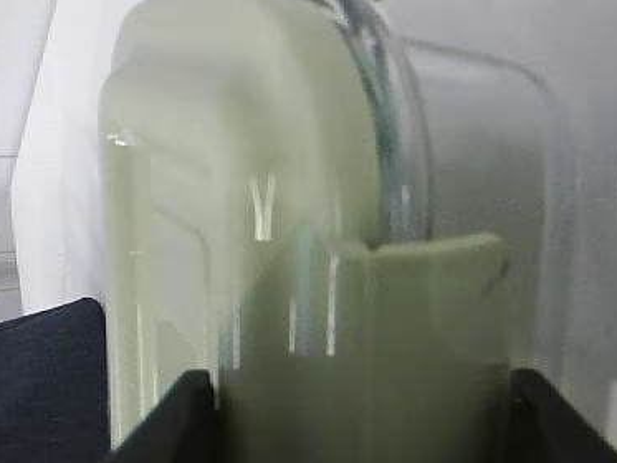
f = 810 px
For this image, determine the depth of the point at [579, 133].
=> 13.3 cm.
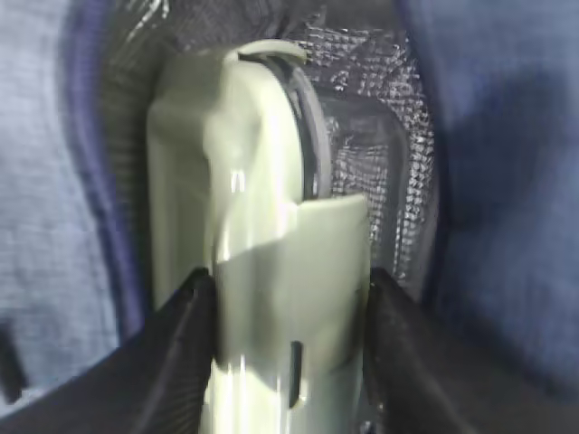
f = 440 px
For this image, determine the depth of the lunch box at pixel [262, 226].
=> 9.6 cm.
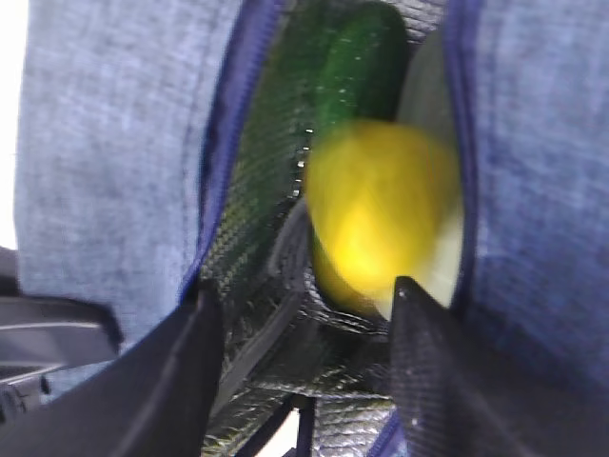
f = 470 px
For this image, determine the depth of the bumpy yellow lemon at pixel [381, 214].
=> 11.7 cm.
